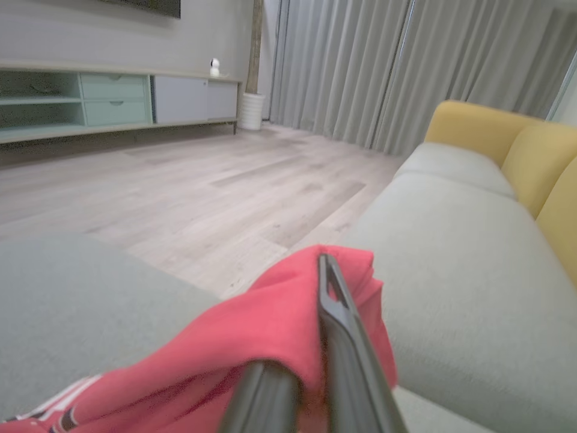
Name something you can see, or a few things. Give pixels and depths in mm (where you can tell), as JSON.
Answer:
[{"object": "garment", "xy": [262, 337]}, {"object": "low cabinet", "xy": [76, 103], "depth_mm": 1807}]

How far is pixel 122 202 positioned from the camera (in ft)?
4.724

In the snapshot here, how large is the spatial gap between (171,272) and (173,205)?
0.529 m

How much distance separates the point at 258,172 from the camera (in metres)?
2.111

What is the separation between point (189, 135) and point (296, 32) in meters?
1.862

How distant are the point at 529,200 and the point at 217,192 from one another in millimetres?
1539

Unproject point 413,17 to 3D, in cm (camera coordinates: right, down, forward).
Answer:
(122.6, -195.0, 291.4)

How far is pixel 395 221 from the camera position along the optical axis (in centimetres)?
76.1

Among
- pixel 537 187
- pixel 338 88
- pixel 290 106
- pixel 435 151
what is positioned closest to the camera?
pixel 537 187

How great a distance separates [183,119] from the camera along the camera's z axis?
2.419 m

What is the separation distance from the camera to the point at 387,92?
10.652 ft

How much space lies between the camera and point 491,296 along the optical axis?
0.502 m

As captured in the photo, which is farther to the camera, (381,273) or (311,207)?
(311,207)

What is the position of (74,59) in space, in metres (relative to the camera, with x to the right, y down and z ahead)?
(-1.335, -0.983, 1.976)

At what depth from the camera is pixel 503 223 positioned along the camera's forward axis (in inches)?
33.74

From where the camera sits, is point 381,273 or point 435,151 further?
point 435,151

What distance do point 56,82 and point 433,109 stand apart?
3147 millimetres

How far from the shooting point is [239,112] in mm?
3013
